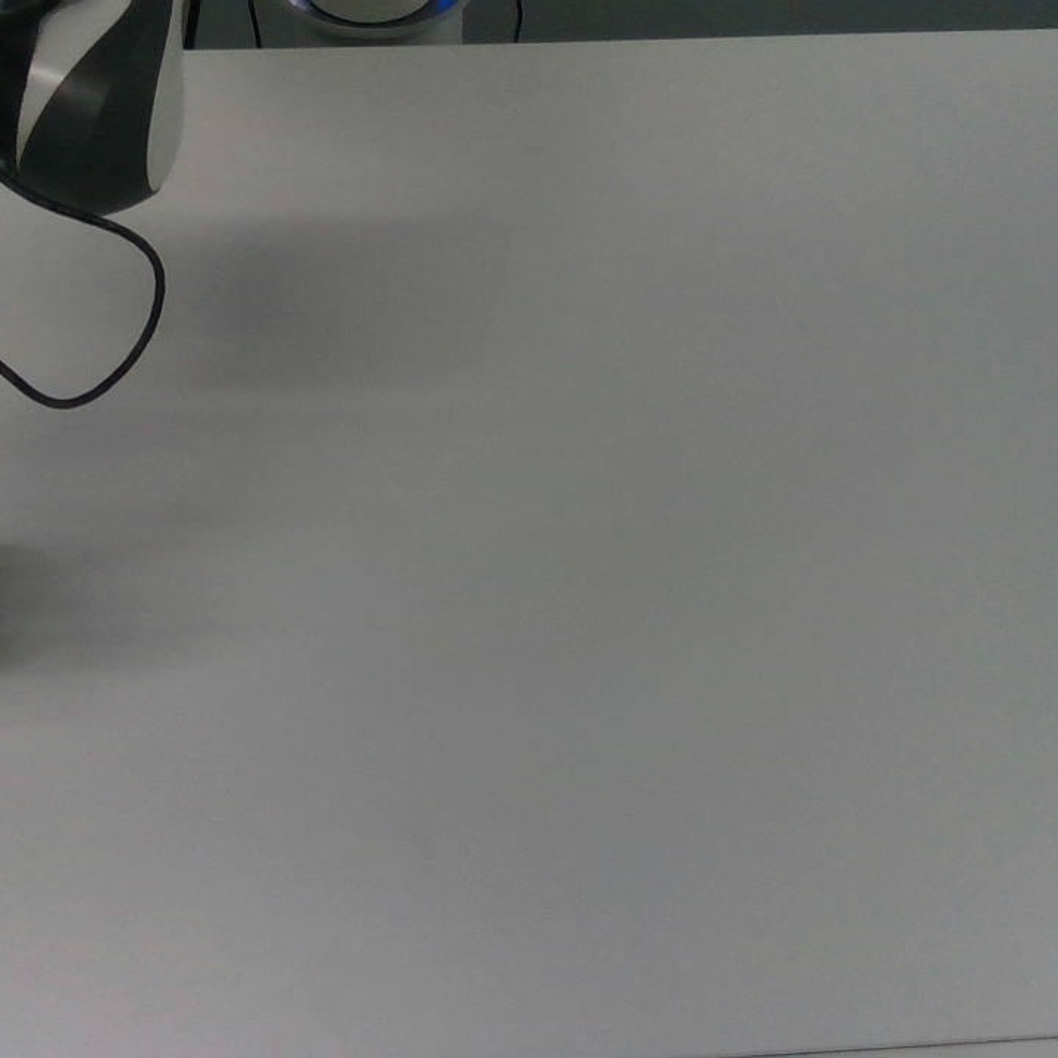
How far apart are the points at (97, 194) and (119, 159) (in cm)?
2.5
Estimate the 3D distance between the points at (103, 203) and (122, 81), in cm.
6.6
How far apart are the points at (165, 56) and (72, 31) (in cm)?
4.4
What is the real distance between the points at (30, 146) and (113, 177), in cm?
4.1
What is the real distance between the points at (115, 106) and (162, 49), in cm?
4.2
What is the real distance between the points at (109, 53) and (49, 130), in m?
0.046
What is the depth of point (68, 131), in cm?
62.2
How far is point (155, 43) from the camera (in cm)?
63.4
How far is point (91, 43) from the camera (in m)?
0.621
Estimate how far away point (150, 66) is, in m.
0.632
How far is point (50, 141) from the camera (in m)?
0.627
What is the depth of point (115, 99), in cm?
61.9
